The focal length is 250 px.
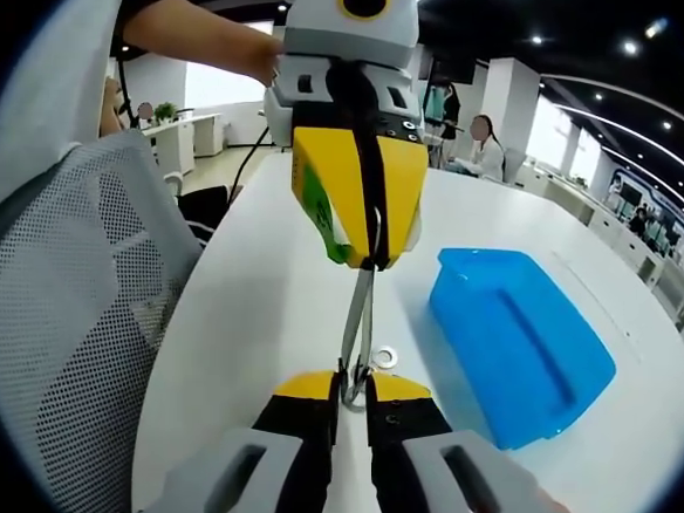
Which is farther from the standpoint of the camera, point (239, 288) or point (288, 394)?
point (239, 288)

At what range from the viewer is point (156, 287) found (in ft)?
0.638

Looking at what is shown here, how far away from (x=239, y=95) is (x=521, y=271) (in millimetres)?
4650

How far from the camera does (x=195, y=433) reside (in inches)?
3.84

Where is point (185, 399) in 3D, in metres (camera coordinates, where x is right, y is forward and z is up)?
(-0.101, 0.114, -0.089)

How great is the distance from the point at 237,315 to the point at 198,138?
13.704ft

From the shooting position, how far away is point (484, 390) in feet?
0.424

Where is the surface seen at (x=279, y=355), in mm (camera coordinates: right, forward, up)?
(-44, 157, -68)

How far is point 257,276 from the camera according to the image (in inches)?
8.65

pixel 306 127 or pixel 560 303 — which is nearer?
pixel 306 127

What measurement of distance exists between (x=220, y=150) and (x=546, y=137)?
20.233ft

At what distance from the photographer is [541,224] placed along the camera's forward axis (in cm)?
47.5

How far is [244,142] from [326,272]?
14.725 feet

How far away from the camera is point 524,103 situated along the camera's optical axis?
259.4 cm

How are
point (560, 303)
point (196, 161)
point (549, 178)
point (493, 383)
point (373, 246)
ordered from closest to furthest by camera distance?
1. point (373, 246)
2. point (493, 383)
3. point (560, 303)
4. point (549, 178)
5. point (196, 161)

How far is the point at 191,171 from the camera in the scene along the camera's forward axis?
9.147ft

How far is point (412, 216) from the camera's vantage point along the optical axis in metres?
0.080

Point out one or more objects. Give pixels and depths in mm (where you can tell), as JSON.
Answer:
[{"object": "mesh chair", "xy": [83, 326]}, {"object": "blue container", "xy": [529, 350], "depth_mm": 167}]
